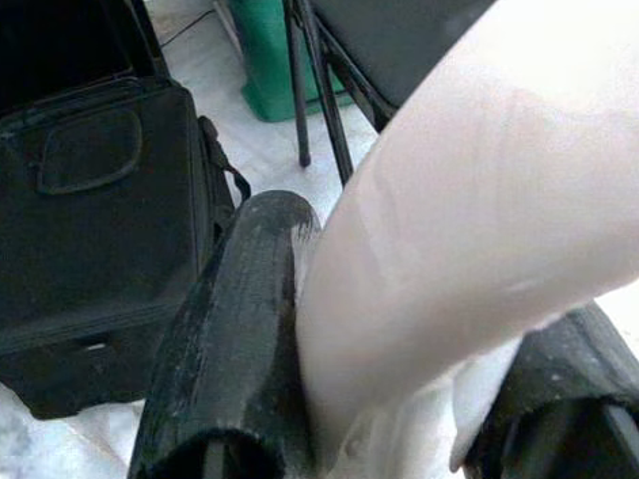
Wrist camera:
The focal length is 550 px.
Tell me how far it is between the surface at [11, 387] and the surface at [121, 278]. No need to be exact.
Around 10 inches, point to point.
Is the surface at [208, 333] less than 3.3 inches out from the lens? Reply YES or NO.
YES.
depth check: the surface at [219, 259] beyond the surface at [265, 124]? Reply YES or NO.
NO.
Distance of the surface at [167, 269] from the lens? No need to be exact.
It's about 26 inches away.
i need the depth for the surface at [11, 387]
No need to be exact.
About 29 inches from the camera.
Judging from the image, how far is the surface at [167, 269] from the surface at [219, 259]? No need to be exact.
About 24 inches apart.
